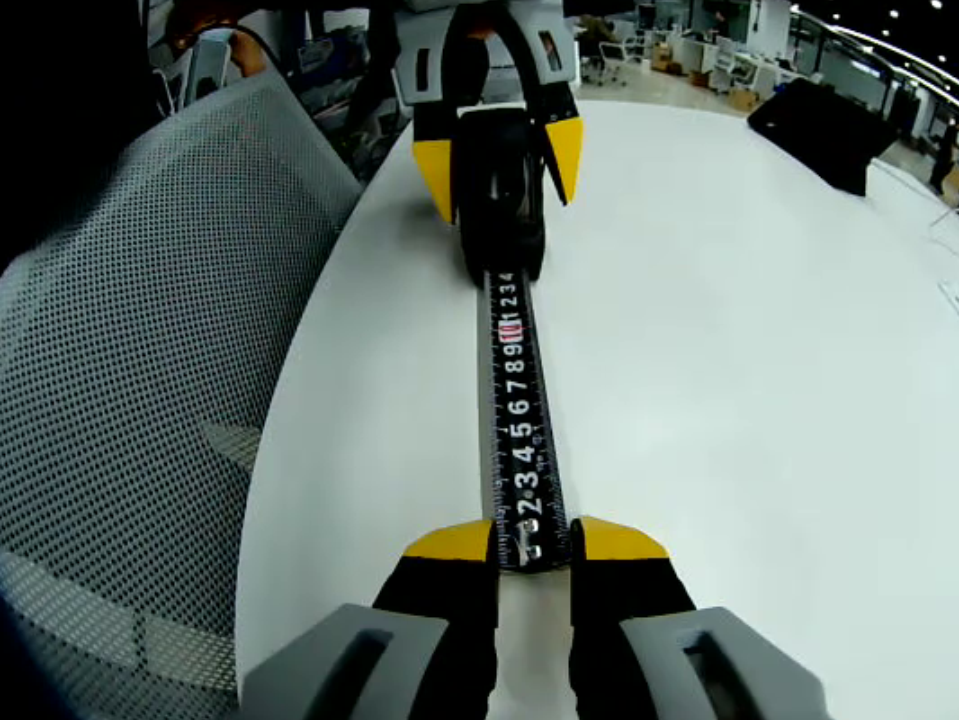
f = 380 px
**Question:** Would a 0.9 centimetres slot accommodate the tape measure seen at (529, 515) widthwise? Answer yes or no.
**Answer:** no

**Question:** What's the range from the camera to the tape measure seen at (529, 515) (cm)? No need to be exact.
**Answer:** approximately 12 centimetres

